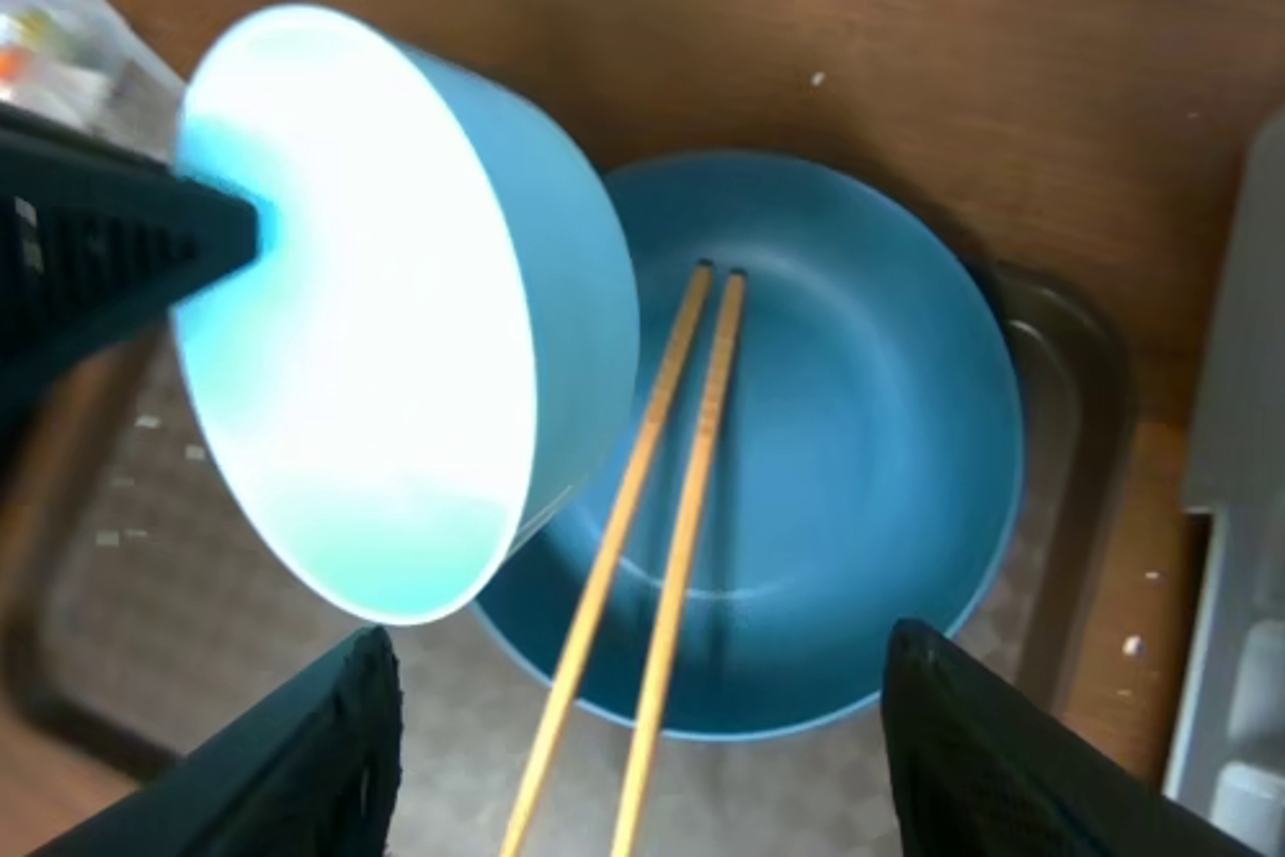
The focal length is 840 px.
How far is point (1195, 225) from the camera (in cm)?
31.8
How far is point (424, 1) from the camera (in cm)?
40.5
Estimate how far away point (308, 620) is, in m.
0.341
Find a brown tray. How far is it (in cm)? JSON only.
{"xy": [169, 623], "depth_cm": 35.1}
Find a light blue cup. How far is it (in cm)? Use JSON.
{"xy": [408, 354], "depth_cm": 22.1}
